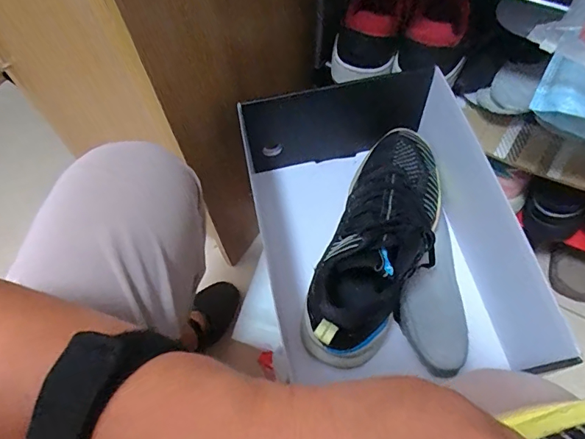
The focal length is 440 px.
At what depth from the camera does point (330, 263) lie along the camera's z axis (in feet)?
1.386

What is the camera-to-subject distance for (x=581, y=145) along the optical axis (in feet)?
1.785

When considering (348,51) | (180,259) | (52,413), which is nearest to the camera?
(52,413)

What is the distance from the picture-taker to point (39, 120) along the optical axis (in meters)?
1.105

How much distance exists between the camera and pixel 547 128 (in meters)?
0.571

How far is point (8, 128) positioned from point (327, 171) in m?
0.914

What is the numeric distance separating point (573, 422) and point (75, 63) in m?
0.649

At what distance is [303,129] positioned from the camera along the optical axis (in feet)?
1.840

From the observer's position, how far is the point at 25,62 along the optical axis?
57.5cm

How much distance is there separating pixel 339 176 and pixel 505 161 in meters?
0.216

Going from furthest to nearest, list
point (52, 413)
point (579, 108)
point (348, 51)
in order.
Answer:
point (348, 51)
point (579, 108)
point (52, 413)

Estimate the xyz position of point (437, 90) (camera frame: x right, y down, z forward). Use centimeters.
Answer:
(17.1, -15.3, 51.9)

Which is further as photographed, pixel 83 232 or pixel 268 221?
pixel 268 221

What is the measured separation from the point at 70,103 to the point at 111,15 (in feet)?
0.718

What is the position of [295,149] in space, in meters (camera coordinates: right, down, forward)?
(0.004, -0.093, 0.582)

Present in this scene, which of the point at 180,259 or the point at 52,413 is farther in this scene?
the point at 180,259

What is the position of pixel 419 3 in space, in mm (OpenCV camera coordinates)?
(164, -280, 569)

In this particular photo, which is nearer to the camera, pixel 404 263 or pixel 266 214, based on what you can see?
pixel 404 263

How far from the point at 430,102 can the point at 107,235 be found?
0.404 metres

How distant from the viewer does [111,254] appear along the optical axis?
324mm

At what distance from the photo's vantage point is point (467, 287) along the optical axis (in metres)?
0.510

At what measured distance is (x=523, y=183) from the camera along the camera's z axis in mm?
651

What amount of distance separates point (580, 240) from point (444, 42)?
38.3cm
